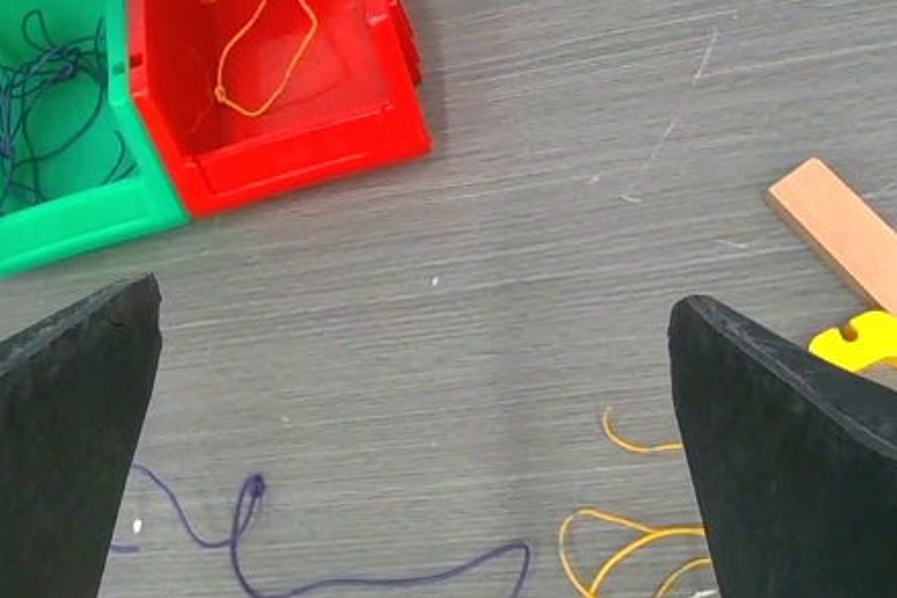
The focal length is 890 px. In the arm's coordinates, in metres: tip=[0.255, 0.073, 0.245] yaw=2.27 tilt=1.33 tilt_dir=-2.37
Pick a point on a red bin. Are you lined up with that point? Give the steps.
Red bin: at (328, 84)
Spot straight below the gripper: (576, 491)
Gap right in the picture ≈ -0.114 m
Gap up in the picture ≈ 0.207 m
Picture right, in the arm's axes = (cos(yaw), sin(yaw)) = (cos(2.27), sin(2.27)) = (-0.644, 0.765)
Picture up, in the arm's axes = (-sin(yaw), cos(yaw)) = (-0.765, -0.644)
Move = gap right × picture right + gap up × picture up = -0.114 × (-0.644, 0.765) + 0.207 × (-0.765, -0.644) = (-0.085, -0.221) m
Goal = tip + move = (0.255, 0.073) + (-0.085, -0.221) = (0.170, -0.148) m
Length of the move = √((-0.085)² + (-0.221)²) = 0.237 m
Lined up (within 0.02 m)? 0.237 ≥ 0.02, so no
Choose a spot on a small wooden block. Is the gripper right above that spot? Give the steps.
Small wooden block: at (828, 216)
Spot straight below the gripper: (576, 491)
Gap right in the picture ≈ 0.112 m
Gap up in the picture ≈ 0.103 m
Picture right, in the arm's axes = (cos(yaw), sin(yaw)) = (cos(2.27), sin(2.27)) = (-0.644, 0.765)
Picture up, in the arm's axes = (-sin(yaw), cos(yaw)) = (-0.765, -0.644)
Move = gap right × picture right + gap up × picture up = 0.112 × (-0.644, 0.765) + 0.103 × (-0.765, -0.644) = (-0.151, 0.019) m
Goal = tip + move = (0.255, 0.073) + (-0.151, 0.019) = (0.104, 0.092) m
Length of the move = √((-0.151)² + 0.019²) = 0.152 m
Lined up (within 0.02 m)? 0.152 ≥ 0.02, so no
